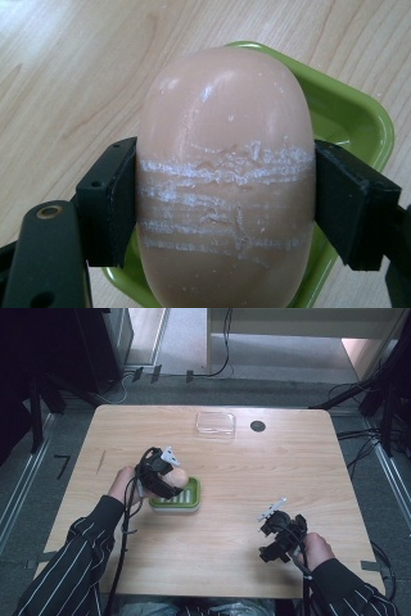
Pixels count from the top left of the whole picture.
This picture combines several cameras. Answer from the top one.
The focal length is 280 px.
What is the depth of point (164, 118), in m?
0.077
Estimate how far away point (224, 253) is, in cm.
7.2
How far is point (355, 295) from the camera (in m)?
0.141
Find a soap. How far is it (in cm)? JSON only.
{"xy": [222, 173], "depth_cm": 7.2}
